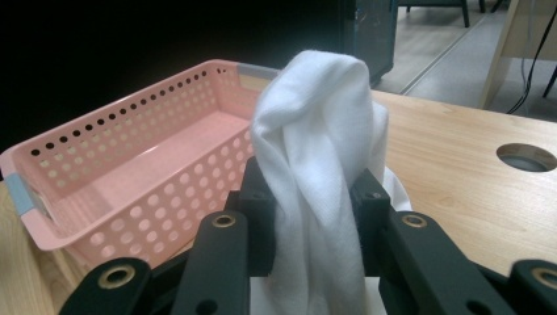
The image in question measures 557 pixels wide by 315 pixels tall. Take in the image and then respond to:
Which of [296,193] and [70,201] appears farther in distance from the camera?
[70,201]

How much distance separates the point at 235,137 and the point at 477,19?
332.3cm

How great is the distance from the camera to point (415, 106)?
405 mm

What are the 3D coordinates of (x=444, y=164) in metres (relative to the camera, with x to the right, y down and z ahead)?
(0.179, 0.008, 0.304)

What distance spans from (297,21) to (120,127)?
4.051 ft

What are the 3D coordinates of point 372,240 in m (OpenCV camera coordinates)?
(0.025, 0.022, 0.076)

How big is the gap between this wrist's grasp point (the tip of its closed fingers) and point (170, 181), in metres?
0.150

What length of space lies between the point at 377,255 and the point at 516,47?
1545mm

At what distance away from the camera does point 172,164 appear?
0.379 meters

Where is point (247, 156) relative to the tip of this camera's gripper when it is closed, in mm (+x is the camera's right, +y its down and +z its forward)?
(-39, -7, 176)

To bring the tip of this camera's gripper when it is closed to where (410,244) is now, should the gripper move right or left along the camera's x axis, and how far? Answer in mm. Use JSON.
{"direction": "right", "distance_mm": 20}

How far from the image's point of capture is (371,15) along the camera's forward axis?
4.948 feet

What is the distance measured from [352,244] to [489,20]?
11.151 feet

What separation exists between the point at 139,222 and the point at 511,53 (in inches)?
61.16

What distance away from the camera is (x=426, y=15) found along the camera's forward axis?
9.956 feet

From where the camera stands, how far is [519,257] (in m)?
0.214

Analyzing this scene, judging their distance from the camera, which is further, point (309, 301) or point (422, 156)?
point (422, 156)

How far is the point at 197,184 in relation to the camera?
0.825ft

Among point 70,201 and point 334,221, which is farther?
point 70,201

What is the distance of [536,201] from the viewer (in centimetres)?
25.1

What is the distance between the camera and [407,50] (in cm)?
232.0

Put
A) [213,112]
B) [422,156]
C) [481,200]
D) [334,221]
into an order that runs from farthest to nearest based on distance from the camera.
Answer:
[213,112], [422,156], [481,200], [334,221]

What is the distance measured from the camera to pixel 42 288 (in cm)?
25.6

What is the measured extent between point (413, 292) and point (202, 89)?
0.442m

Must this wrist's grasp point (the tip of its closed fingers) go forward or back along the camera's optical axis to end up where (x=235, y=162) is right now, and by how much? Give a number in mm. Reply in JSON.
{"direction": "forward", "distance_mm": 166}

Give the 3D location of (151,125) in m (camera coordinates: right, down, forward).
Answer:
(-0.180, -0.046, 0.406)

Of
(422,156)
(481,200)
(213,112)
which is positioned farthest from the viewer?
(213,112)
